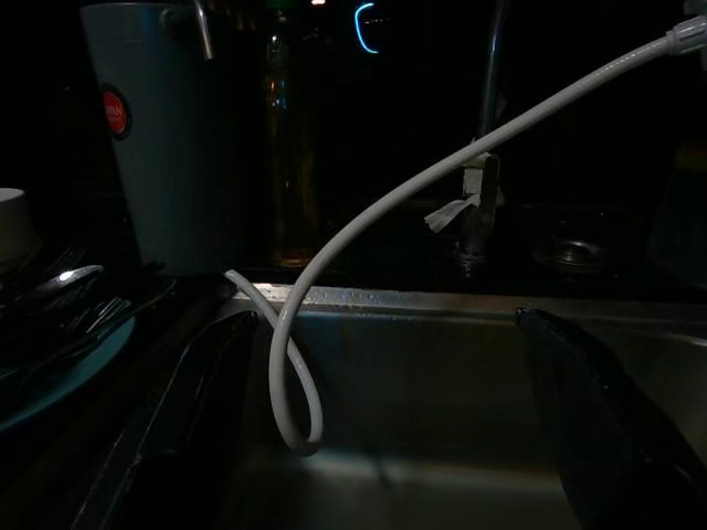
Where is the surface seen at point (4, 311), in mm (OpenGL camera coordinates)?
(-255, -40, -324)

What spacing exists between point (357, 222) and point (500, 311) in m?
0.186

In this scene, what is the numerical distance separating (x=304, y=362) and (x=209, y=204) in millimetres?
174

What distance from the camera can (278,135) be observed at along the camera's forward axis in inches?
16.44

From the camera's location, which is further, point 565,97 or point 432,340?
point 432,340

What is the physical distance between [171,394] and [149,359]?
0.969ft

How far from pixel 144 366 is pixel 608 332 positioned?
1.278 ft

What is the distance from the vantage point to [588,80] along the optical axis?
0.302 metres

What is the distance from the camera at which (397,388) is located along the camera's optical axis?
45.3 cm

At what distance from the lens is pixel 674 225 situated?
43.0 centimetres

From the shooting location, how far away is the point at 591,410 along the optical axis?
2.98 inches

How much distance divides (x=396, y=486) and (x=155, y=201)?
37.4 cm

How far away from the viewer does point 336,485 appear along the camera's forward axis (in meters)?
0.466

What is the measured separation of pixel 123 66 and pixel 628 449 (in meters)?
0.418

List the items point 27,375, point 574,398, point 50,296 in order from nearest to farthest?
point 574,398
point 27,375
point 50,296

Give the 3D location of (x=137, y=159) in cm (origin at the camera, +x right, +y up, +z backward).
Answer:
(-19.3, 8.8, -39.7)

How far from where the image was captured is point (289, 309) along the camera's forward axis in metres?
0.301

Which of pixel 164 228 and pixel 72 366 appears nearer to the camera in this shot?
pixel 72 366

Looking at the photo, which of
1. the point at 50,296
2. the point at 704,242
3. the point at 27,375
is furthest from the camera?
the point at 704,242

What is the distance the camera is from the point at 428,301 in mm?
438

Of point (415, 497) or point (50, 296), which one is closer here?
point (50, 296)

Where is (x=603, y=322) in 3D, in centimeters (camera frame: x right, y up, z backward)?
(22.8, -6.0, -40.5)

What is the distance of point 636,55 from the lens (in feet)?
0.957
